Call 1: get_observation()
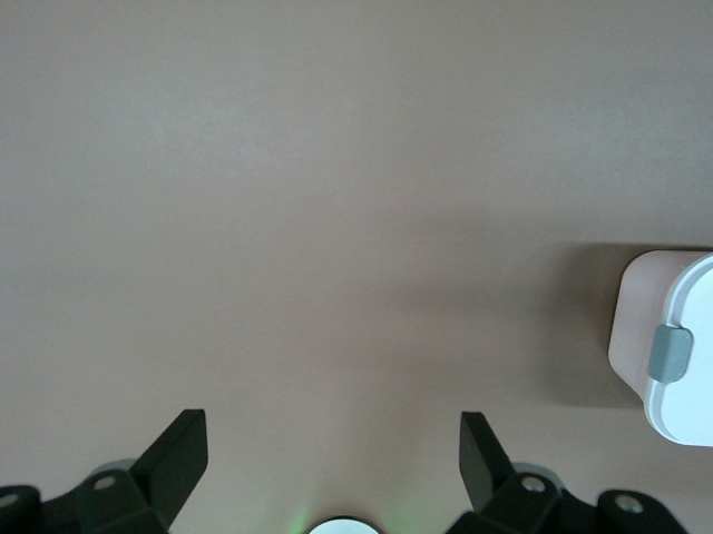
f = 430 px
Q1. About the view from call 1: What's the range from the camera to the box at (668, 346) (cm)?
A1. 47 cm.

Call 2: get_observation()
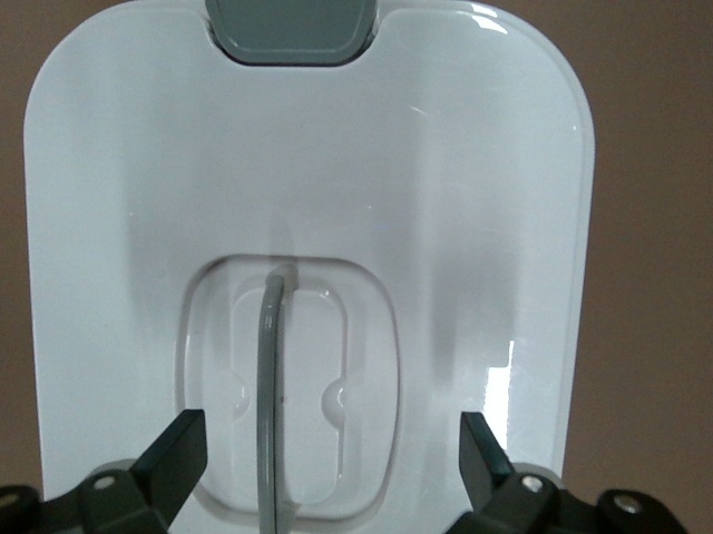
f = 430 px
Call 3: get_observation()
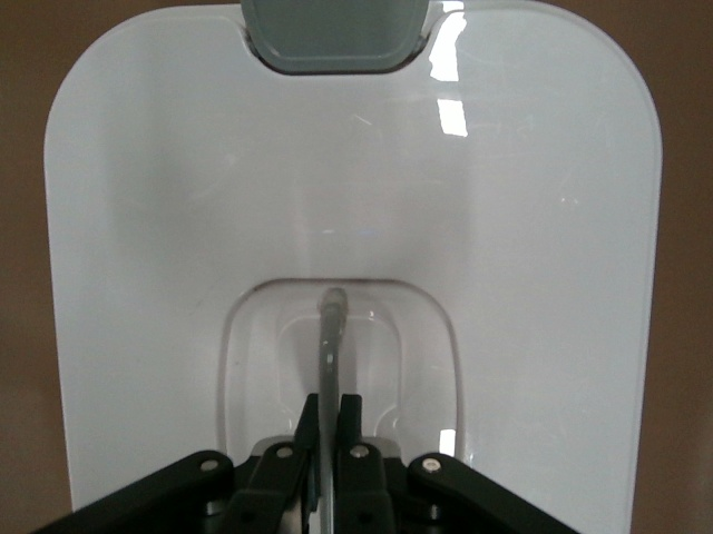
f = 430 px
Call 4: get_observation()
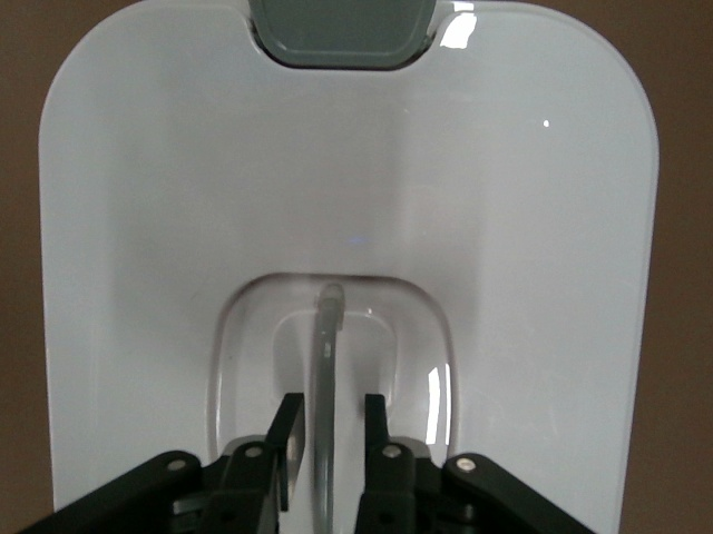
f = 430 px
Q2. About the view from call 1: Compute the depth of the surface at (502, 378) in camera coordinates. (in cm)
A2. 66 cm.

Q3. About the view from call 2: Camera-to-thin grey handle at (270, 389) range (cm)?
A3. 18 cm.

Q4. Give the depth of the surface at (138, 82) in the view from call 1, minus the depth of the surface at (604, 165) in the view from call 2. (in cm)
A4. 40 cm.

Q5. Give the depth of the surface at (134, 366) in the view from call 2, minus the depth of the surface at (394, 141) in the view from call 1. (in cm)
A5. -39 cm.

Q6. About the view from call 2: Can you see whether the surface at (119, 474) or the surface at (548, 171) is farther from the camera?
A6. The surface at (548, 171).

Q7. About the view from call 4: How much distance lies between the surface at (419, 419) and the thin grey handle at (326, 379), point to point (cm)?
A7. 4 cm.

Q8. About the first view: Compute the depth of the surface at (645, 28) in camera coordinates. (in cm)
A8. 55 cm.

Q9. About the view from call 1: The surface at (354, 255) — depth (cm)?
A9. 62 cm.

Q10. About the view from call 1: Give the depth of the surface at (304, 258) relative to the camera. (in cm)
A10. 62 cm.

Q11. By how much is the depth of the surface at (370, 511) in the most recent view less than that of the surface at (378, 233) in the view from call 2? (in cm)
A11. 8 cm.

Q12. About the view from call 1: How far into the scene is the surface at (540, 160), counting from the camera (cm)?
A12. 59 cm.

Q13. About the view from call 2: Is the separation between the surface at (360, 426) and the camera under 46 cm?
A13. Yes.

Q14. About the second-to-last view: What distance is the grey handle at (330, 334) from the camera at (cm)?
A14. 15 cm.

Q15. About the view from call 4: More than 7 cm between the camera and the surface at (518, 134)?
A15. Yes.

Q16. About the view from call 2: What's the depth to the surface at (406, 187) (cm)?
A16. 17 cm.

